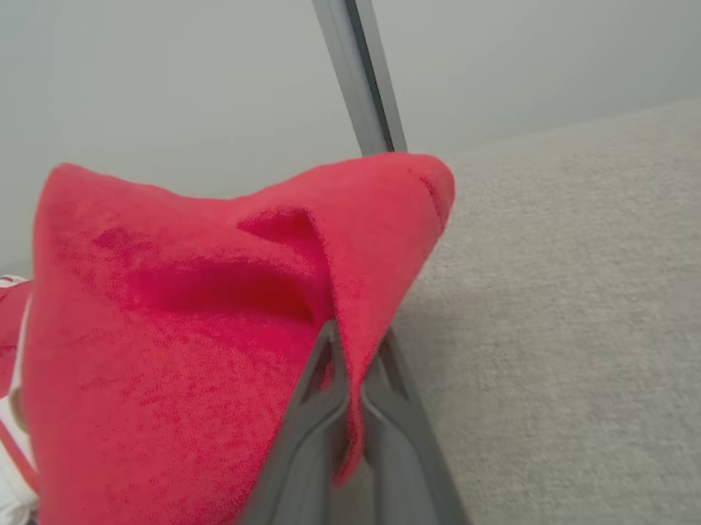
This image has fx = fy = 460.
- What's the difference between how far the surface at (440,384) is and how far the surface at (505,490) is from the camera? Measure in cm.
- approximately 3.4 cm
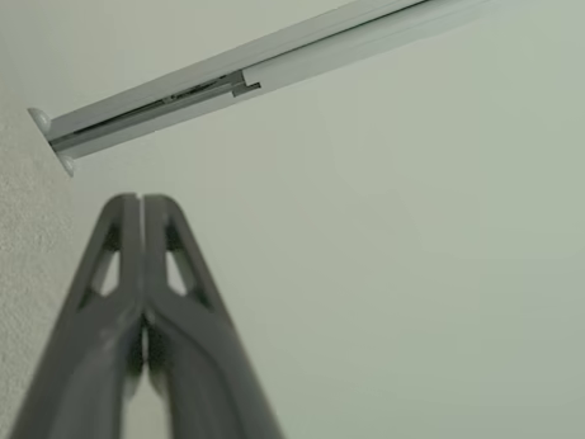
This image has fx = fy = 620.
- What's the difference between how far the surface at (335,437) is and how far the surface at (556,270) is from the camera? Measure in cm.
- approximately 19.3 cm
